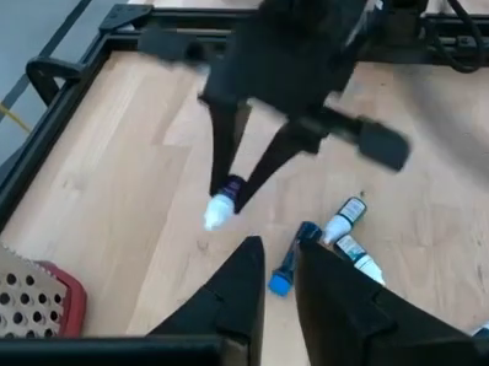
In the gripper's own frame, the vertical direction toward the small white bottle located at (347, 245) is down.
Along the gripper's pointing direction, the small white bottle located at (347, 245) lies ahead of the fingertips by 7.3 inches.
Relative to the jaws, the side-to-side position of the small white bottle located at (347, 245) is 3.0 inches right.
